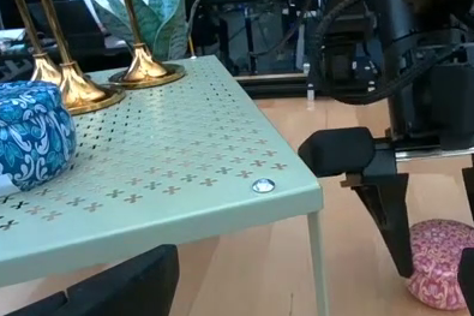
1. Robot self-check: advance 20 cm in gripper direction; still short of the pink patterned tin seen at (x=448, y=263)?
No
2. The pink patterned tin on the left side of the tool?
No
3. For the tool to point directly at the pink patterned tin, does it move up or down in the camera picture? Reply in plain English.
In the camera picture, the jaws need to travel toward the pink patterned tin by going down.
